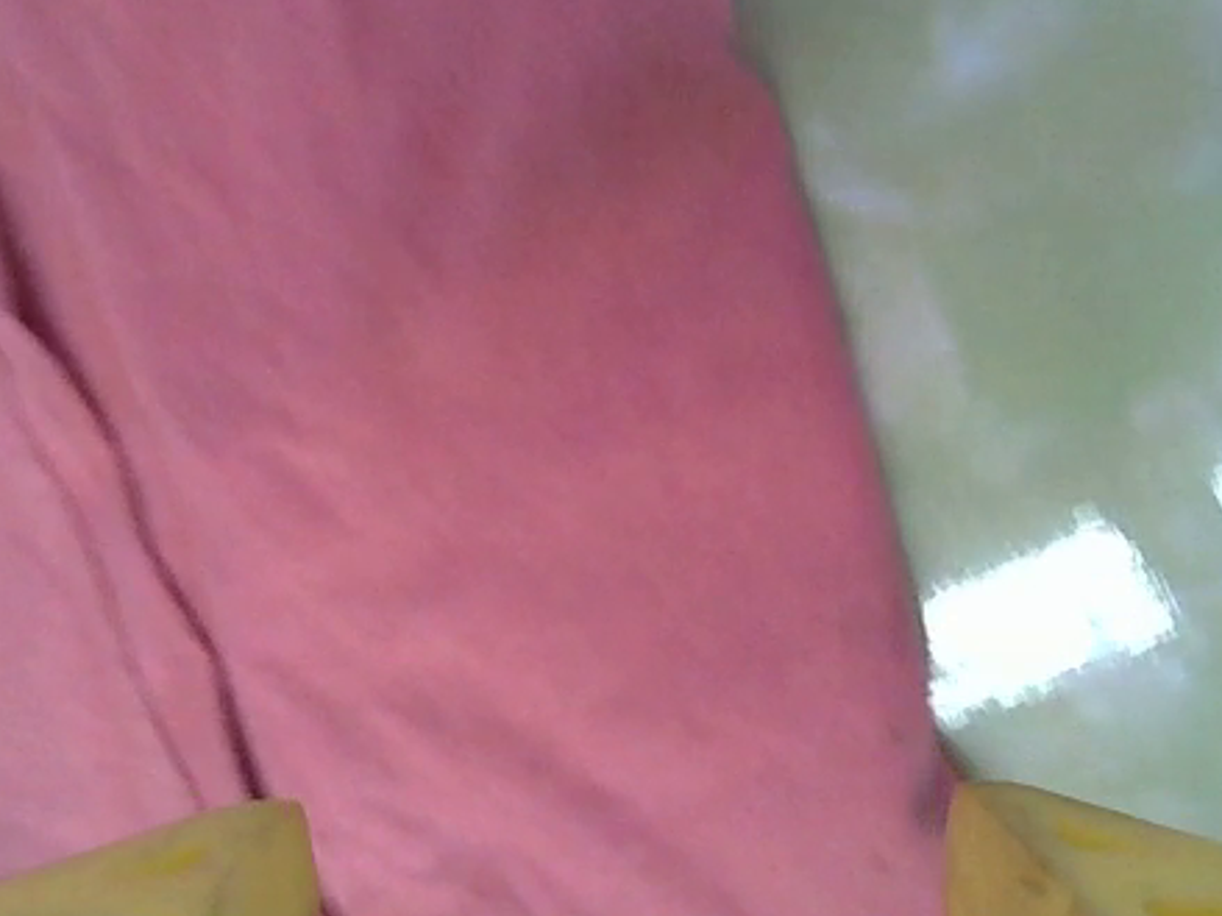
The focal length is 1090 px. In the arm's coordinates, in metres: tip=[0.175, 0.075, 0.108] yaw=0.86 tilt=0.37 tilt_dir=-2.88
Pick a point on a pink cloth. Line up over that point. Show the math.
Pink cloth: at (282, 368)
Going straight down, the gripper lands at: (800, 505)
Error right in the image: about -0.096 m
Error up in the image: about 0.021 m
Image right, in the arm's axes = (cos(yaw), sin(yaw)) = (cos(0.86), sin(0.86)) = (0.652, 0.758)
Image up, in the arm's axes = (-sin(yaw), cos(yaw)) = (-0.758, 0.652)
Move = error right * image right + error up * image up = -0.096 * (0.652, 0.758) + 0.021 * (-0.758, 0.652) = (-0.079, -0.059) m
Target = tip + move = (0.175, 0.075) + (-0.079, -0.059) = (0.096, 0.016) m
Length of the move = sqrt((-0.079)^2 + (-0.059)^2) = 0.099 m
Already lined up (within 0.02 m)? 0.099 >= 0.02, so no
